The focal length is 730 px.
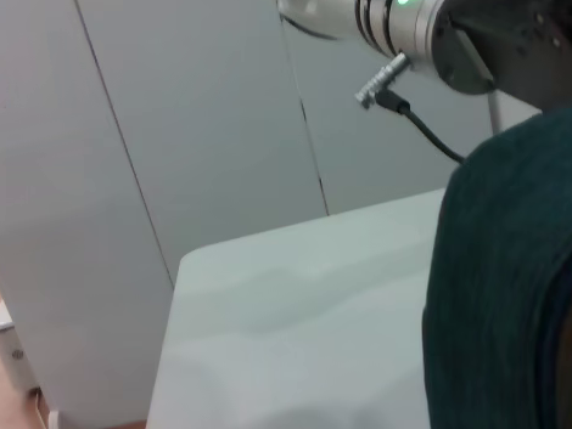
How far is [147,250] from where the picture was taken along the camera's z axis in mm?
1656

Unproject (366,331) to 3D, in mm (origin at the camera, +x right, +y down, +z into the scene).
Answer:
(58, 84, 525)

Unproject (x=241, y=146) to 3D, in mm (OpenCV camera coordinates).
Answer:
(-92, -141, 1542)

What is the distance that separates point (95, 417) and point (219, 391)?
1.484 meters

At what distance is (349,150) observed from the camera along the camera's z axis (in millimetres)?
1526

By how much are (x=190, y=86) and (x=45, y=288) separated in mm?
592

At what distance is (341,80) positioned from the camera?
147.4 cm

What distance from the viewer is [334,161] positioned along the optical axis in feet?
5.049

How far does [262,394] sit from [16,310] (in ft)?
4.629

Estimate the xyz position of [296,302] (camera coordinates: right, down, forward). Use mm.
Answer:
(8, 71, 596)

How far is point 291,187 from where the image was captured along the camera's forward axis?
5.149 ft

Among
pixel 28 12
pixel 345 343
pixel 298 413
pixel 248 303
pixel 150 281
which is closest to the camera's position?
pixel 298 413

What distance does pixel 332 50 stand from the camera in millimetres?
1454

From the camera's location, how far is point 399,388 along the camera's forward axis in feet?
1.465

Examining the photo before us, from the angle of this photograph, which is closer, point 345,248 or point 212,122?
point 345,248

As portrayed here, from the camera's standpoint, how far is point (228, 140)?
1.539 m

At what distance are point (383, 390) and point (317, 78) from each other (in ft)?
3.592

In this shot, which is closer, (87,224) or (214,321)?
(214,321)

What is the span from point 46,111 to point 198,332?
1.091 m

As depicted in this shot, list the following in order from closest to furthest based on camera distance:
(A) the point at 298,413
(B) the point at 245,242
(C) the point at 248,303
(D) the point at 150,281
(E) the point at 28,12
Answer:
(A) the point at 298,413, (C) the point at 248,303, (B) the point at 245,242, (E) the point at 28,12, (D) the point at 150,281

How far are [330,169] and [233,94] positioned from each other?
0.824 ft

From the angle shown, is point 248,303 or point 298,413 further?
point 248,303

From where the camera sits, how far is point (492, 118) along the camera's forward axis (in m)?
1.466
